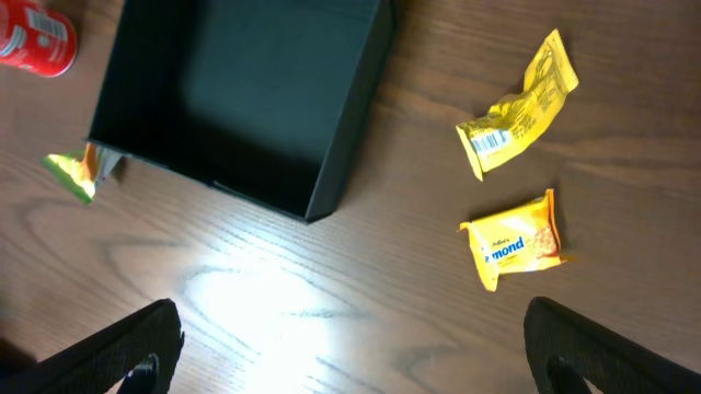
Q: Someone faces the lens and wants the yellow packet seen at column 497, row 136. Starting from the green packet seen at column 81, row 169, which way should they reach, their right or left?
A: left
Q: To guard the yellow packet seen at column 497, row 136 against a sideways collision with the green packet seen at column 81, row 169, on which side of the yellow packet seen at column 497, row 136 should a bumper go, right or left?
A: left
